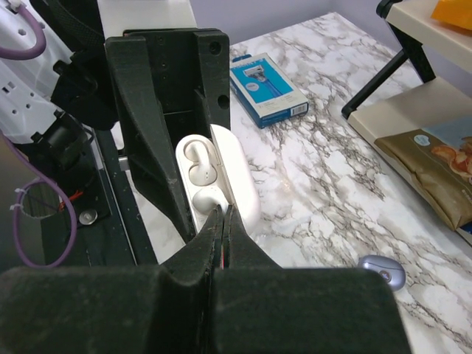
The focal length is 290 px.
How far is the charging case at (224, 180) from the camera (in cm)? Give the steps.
Real size ≈ 3.7 cm
Edge pixels: (185, 191), (250, 174)
Size in the image = √((250 - 185)² + (191 - 174)²) = 67 px
Depth = focal length × real size / size in the image = 290 × 3.7 / 67 = 16.0 cm
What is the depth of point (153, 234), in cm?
47.1
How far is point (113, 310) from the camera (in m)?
0.031
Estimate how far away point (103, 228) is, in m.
0.479
